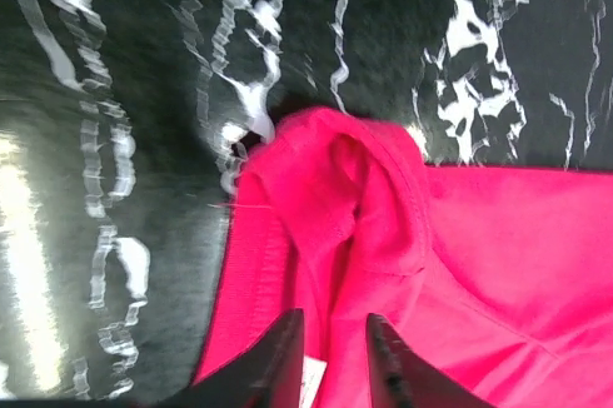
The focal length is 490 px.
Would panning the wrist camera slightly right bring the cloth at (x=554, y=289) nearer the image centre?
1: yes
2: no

1

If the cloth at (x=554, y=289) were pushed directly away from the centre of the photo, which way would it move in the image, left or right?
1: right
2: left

1

